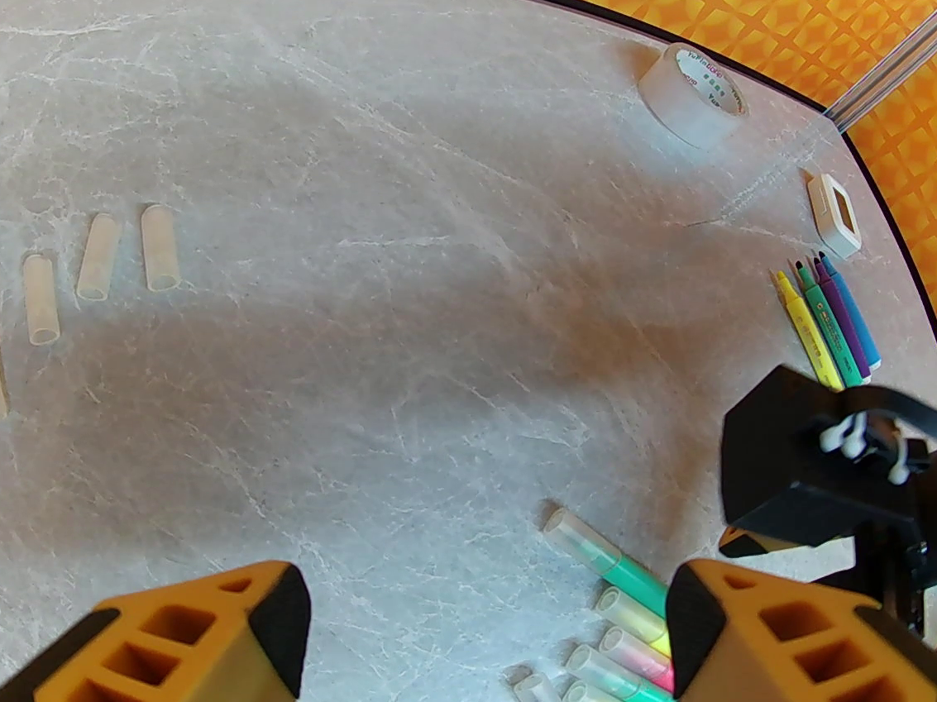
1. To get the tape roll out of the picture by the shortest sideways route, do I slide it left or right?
Right
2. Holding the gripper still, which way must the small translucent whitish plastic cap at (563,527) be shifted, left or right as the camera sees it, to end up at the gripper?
Left
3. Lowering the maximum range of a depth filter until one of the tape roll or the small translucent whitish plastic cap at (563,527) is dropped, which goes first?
The tape roll
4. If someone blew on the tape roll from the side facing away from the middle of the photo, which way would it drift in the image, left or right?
Left
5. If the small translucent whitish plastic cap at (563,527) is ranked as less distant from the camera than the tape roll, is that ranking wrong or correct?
Correct
